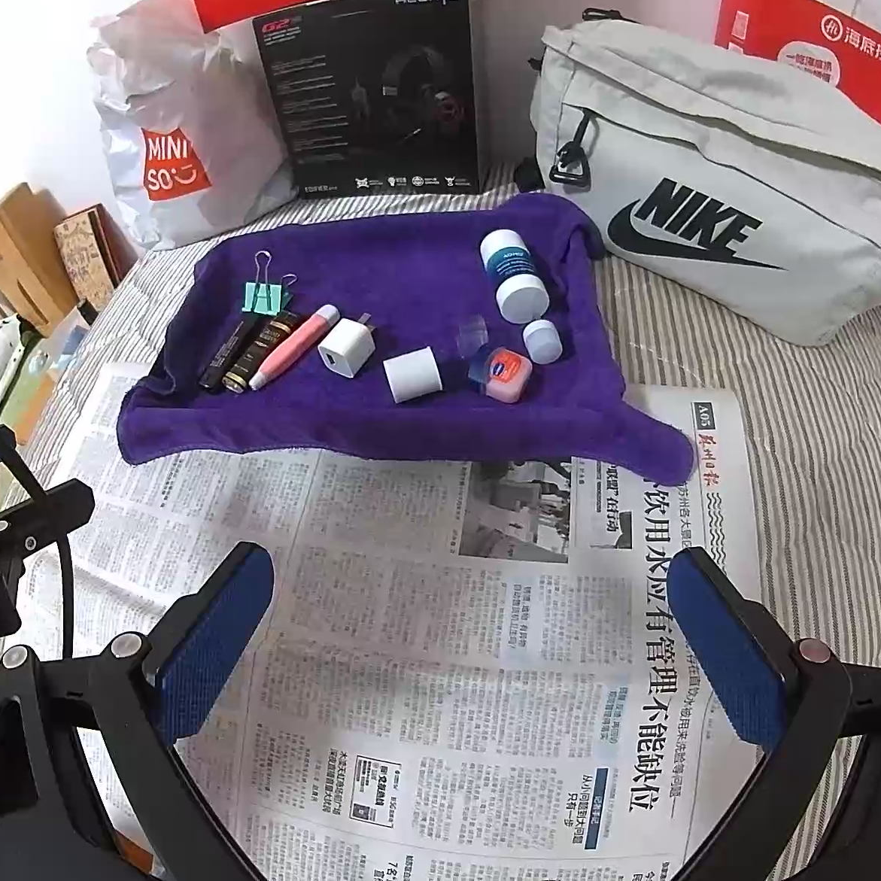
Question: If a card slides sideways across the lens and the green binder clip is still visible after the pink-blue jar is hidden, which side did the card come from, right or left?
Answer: Right

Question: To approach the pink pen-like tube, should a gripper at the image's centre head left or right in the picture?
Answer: Left

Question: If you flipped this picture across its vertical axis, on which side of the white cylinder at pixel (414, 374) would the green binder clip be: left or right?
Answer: Right

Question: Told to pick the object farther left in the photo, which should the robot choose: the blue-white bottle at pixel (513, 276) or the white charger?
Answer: The white charger

